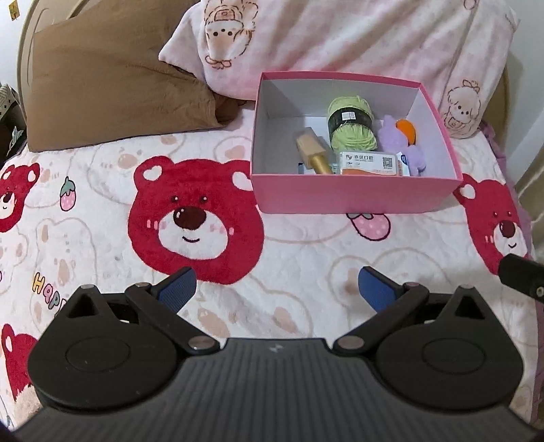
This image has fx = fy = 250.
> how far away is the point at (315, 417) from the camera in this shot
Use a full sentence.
The point at (315, 417) sits 3.9 centimeters from the camera.
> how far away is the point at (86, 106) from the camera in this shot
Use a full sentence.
The point at (86, 106) sits 30.6 centimeters from the camera.
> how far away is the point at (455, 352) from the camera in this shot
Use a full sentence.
The point at (455, 352) sits 5.0 centimeters from the camera.
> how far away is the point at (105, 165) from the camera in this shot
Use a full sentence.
The point at (105, 165) sits 36.1 centimeters from the camera.
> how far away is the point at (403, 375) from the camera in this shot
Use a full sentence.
The point at (403, 375) sits 4.8 centimeters from the camera.
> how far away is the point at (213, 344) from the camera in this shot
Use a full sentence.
The point at (213, 344) sits 6.2 centimeters from the camera.
